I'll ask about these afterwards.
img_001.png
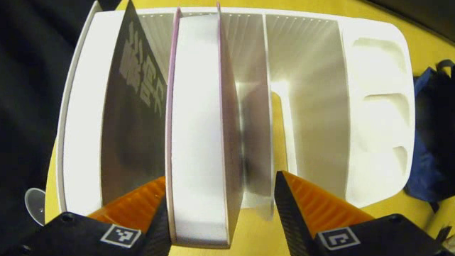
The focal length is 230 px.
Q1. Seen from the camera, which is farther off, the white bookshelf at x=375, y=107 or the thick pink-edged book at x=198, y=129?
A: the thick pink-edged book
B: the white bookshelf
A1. B

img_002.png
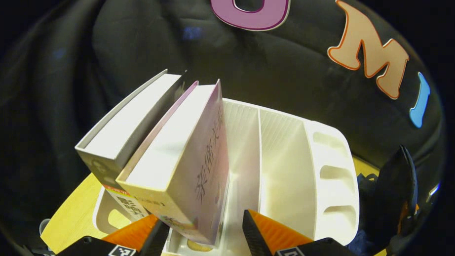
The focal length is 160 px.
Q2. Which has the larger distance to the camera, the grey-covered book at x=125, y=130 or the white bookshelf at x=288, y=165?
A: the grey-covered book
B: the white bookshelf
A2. B

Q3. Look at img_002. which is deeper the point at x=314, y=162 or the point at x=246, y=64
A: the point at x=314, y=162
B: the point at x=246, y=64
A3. B

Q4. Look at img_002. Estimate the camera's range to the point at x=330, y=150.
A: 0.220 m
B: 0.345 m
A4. A

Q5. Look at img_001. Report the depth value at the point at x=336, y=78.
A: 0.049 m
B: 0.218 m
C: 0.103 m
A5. B

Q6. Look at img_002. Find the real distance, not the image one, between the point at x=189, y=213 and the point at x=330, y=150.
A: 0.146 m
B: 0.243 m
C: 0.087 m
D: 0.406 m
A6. B

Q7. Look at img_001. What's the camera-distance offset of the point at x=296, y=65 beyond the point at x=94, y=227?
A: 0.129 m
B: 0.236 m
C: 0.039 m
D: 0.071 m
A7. B

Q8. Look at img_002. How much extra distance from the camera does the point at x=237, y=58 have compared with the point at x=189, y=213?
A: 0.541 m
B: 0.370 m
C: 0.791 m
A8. B

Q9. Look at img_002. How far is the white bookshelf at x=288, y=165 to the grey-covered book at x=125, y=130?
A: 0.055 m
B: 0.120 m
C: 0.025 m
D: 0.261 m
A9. D

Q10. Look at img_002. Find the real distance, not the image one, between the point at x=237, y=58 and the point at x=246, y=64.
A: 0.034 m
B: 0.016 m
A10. A

